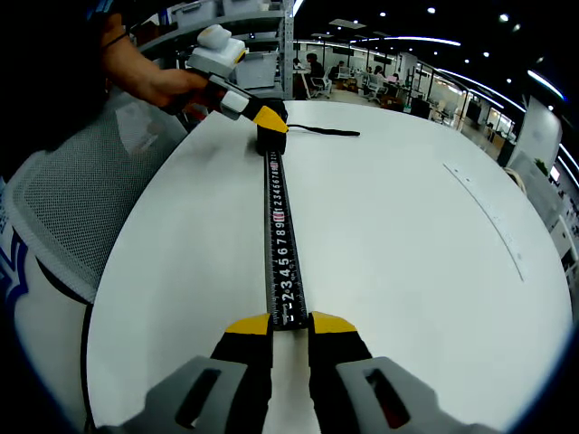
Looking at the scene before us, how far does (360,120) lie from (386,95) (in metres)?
4.680

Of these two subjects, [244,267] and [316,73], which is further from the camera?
[316,73]

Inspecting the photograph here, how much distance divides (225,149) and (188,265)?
0.228 metres

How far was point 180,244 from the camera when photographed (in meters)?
0.168

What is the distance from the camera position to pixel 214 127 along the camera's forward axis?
0.395 meters

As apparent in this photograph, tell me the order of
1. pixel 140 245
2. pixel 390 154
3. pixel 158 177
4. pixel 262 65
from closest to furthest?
pixel 140 245, pixel 158 177, pixel 390 154, pixel 262 65

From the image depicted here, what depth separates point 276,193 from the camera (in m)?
0.205

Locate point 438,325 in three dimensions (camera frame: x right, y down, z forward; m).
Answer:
(0.125, 0.087, 0.111)

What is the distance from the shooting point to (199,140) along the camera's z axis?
347 mm

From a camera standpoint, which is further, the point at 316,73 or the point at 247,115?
the point at 316,73

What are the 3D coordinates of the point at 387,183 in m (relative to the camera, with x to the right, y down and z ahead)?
(0.132, -0.057, 0.240)

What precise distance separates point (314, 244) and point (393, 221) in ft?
0.313

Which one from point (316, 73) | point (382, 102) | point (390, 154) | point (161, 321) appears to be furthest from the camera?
point (382, 102)

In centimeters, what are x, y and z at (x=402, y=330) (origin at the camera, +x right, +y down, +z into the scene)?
(8.5, 8.3, 11.4)

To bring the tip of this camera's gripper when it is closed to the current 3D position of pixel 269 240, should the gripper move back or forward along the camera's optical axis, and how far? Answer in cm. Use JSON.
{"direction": "forward", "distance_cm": 3.8}

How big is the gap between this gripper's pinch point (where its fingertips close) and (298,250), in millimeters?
56

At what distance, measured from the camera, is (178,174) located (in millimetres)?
257

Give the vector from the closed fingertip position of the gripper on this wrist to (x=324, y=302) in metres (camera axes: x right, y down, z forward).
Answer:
(0.020, -0.002, 0.009)

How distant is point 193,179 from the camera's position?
244mm

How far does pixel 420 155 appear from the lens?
317mm

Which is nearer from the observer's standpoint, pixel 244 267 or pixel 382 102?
pixel 244 267

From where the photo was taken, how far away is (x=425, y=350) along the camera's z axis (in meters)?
0.099

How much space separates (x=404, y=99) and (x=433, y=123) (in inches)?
170.03

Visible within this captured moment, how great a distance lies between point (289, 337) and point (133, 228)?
22.2cm

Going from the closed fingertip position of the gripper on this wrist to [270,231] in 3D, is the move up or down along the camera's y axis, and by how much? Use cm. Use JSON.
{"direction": "up", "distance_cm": 5.4}

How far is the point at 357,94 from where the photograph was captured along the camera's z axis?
427.3 cm

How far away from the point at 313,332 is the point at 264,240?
0.105 m
